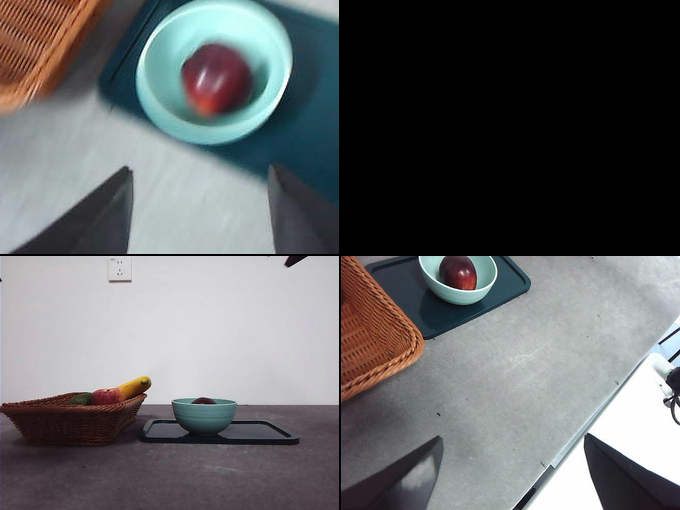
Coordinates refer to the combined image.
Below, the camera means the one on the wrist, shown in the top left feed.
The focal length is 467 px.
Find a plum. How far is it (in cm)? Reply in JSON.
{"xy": [216, 79], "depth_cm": 36.1}
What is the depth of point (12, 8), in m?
0.50
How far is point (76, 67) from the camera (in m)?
0.46
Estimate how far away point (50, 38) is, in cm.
47.5
